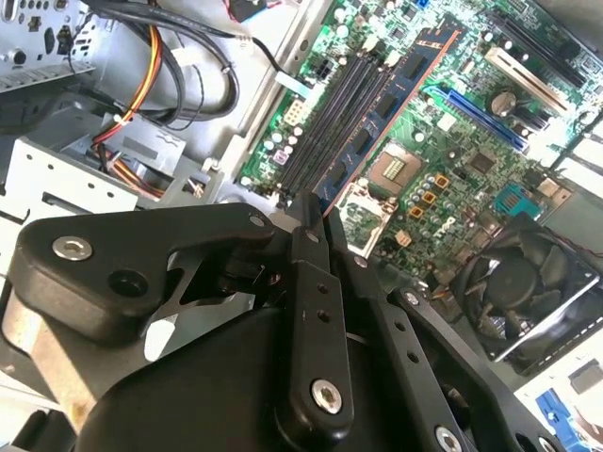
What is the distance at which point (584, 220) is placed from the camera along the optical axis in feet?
0.958

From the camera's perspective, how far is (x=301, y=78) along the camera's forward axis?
30.2 centimetres

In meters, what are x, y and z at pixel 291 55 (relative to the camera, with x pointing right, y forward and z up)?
(-0.008, 0.303, 0.139)

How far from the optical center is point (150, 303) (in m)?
0.067

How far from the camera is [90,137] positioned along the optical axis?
27.8 cm

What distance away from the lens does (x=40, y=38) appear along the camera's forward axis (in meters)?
0.232

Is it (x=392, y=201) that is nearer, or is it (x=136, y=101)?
(x=136, y=101)

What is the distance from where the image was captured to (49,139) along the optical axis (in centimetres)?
23.9

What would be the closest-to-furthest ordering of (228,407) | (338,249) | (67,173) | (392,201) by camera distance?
(228,407), (338,249), (67,173), (392,201)

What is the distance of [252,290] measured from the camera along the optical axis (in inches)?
4.34

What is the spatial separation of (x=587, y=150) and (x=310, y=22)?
261 mm

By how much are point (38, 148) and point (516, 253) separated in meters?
0.329

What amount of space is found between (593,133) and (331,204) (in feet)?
1.012

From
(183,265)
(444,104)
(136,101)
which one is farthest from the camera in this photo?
(444,104)

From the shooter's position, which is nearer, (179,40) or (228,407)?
(228,407)

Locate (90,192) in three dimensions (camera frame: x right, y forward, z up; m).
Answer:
(-0.109, 0.192, 0.017)

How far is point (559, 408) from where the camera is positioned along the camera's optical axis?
0.349m

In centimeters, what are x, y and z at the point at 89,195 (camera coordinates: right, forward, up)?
(-11.0, 19.3, 1.6)

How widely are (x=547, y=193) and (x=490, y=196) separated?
0.047 metres

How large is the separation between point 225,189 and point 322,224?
23.5cm

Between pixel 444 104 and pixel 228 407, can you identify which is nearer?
pixel 228 407

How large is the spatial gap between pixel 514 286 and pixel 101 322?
299mm

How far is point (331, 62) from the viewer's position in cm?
28.7
